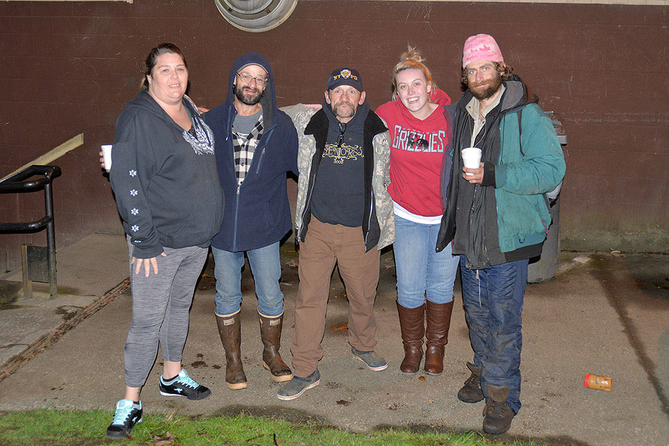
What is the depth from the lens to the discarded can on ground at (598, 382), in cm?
428.5
